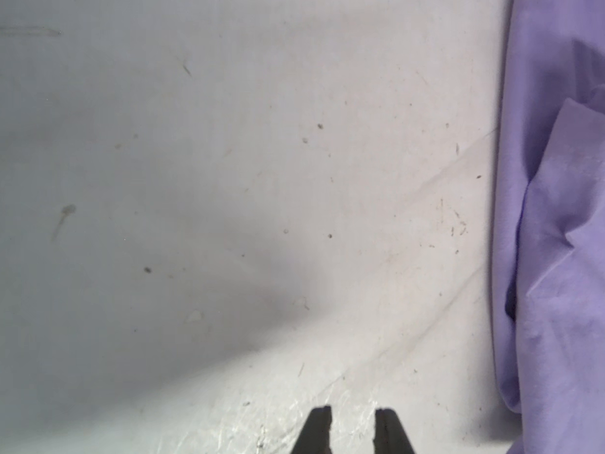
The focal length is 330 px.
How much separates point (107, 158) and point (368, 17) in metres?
0.09

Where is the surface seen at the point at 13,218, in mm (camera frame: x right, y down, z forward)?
(-70, -2, 96)

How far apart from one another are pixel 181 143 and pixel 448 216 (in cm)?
10.3

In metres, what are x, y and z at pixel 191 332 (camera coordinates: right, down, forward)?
(-0.033, 0.031, 0.108)

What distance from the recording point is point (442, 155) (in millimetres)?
131

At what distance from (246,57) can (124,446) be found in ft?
0.38

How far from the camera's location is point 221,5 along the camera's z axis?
0.344 ft

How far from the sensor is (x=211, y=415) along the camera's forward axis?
112 millimetres

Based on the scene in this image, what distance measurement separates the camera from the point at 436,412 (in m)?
0.14

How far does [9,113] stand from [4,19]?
0.067 ft

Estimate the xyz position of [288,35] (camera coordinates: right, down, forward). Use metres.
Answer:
(-0.004, -0.058, 0.111)

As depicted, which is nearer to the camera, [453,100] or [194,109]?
[194,109]

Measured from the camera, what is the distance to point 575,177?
130mm

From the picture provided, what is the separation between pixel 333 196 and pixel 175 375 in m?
0.07

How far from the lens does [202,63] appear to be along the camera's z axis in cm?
10.4

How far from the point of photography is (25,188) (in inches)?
3.77

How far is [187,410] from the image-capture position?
0.11m

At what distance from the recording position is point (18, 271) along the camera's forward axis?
96 mm

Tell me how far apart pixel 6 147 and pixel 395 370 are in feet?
0.46

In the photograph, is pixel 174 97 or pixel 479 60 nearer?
pixel 174 97

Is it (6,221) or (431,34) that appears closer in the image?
(6,221)
